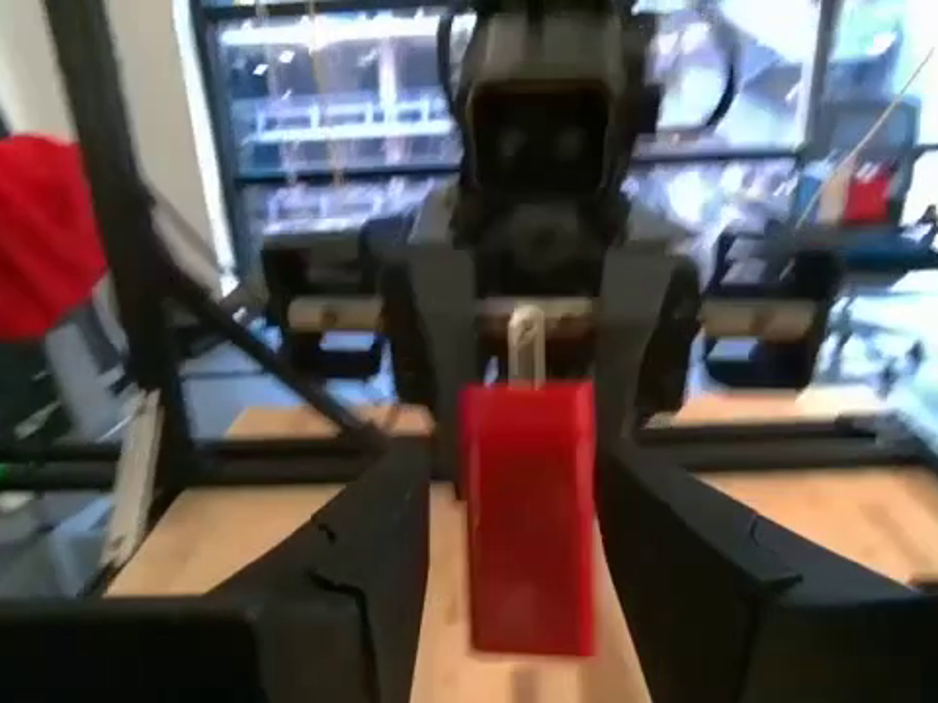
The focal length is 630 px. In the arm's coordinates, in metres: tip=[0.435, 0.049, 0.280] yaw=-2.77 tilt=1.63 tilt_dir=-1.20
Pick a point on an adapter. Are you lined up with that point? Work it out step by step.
Adapter: at (528, 512)
Going straight down, the gripper lands at: (531, 660)
Gap right in the picture ≈ 0.000 m
Gap up in the picture ≈ 0.012 m
Picture right, in the arm's axes = (cos(yaw), sin(yaw)) = (cos(-2.77), sin(-2.77)) = (-0.932, -0.363)
Picture up, in the arm's axes = (-sin(yaw), cos(yaw)) = (0.363, -0.932)
Move = gap right × picture right + gap up × picture up = 0.000 × (-0.932, -0.363) + 0.012 × (0.363, -0.932) = (0.004, -0.011) m
Target = tip + move = (0.435, 0.049) + (0.004, -0.011) = (0.439, 0.038) m
Length of the move = √(0.004² + (-0.011)²) = 0.012 m
Lined up (within 0.02 m)? 0.012 < 0.02, so yes
